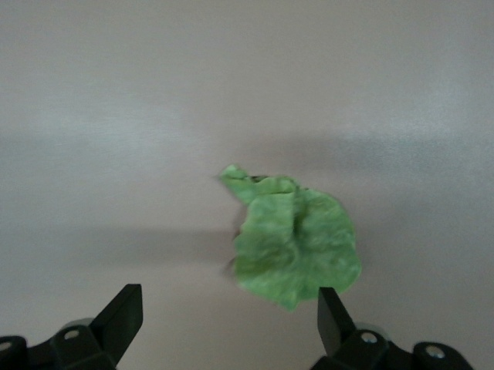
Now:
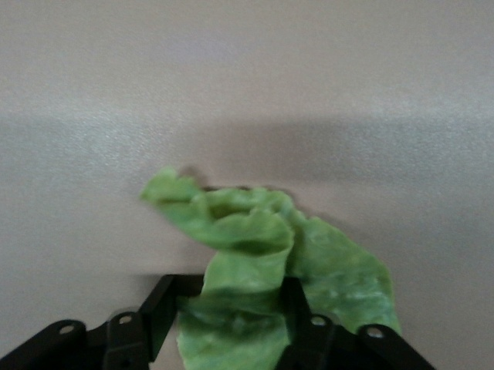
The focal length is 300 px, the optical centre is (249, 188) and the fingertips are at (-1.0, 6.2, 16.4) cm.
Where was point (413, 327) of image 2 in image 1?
[370, 264]
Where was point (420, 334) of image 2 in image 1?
[374, 268]
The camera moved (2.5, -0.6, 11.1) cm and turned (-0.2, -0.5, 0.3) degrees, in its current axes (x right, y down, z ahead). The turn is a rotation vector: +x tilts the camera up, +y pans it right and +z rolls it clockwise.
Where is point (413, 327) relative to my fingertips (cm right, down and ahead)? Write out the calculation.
In image 1: (370, 264)
Lens distortion: small
With the camera's turn undone = (370, 264) rotated by (0.2, 0.5, -0.3) degrees = (373, 263)
Shift in y = 263 - 327 = -64 px
Pixels from centre = 263 - 188 = 75 px
Depth = (focal length × move down - pixels from centre × move ahead) / shift = (300 × (-0.6) - 75 × 11.1) / (-64) = (-180 - 832.5) / (-64) = -1012.5 / (-64) = 15.8 cm
Right of the camera ≈ 8.7 cm
Down from the camera ≈ 7.5 cm
From the fingertips = (right, down, depth) - fingertips = (8.7, 7.5, 15.8) - (-1.0, 6.2, 16.4) = (9.7, 1.3, -0.6) cm
If I closed now, would that point be between the fingertips? no
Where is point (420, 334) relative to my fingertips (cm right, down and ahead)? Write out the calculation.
In image 1: (374, 268)
Lens distortion: small
With the camera's turn undone = (374, 268) rotated by (0.2, 0.5, -0.3) degrees = (377, 267)
Shift in y = 267 - 334 = -67 px
Pixels from centre = 267 - 188 = 79 px
Depth = (focal length × move down - pixels from centre × move ahead) / shift = (300 × (-0.6) - 79 × 11.1) / (-67) = (-180 - 876.9) / (-67) = -1056.9 / (-67) = 15.8 cm
Right of the camera = (x - centre x) × depth / focal length = (420 - 249) × 15.8 / 300 = 9.0 cm
Down from the camera = (y - centre y) × depth / focal length = (334 - 188) × 15.8 / 300 = 7.7 cm
From the fingertips = (right, down, depth) - fingertips = (9.0, 7.7, 15.8) - (-1.0, 6.2, 16.4) = (10.0, 1.5, -0.6) cm
If I closed now, would that point be between the fingertips? no
